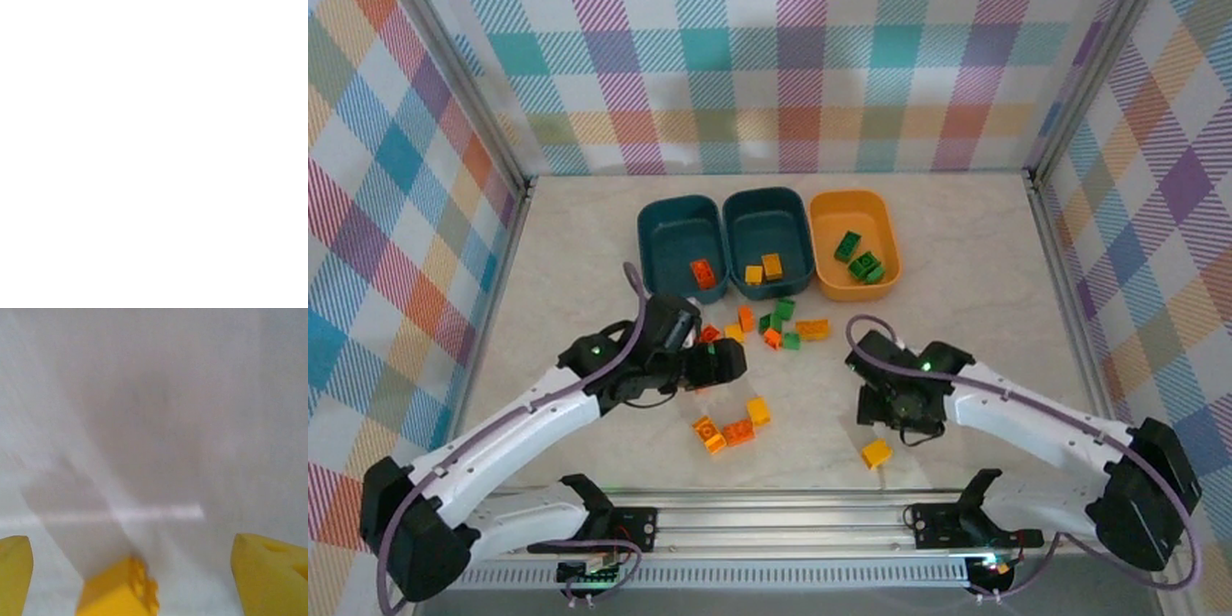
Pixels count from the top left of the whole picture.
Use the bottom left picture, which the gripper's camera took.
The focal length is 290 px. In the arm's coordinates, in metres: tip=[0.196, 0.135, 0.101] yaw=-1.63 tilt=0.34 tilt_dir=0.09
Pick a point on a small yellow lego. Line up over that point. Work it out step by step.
Small yellow lego: pixel (118, 589)
Spot straight below the gripper: (137, 479)
Error right in the picture ≈ -0.011 m
Error up in the picture ≈ -0.058 m
Picture right, in the arm's axes = (cos(yaw), sin(yaw)) = (cos(-1.63), sin(-1.63)) = (-0.059, -0.998)
Picture up, in the arm's axes = (-sin(yaw), cos(yaw)) = (0.998, -0.059)
Move = error right · picture right + error up · picture up = -0.011 · (-0.059, -0.998) + (-0.058) · (0.998, -0.059) = (-0.057, 0.014) m
Goal = tip + move = (0.196, 0.135) + (-0.057, 0.014) = (0.139, 0.149) m
Length of the move = √((-0.057)² + 0.014²) = 0.059 m
Lined up already (within 0.02 m)? 0.059 ≥ 0.02, so no
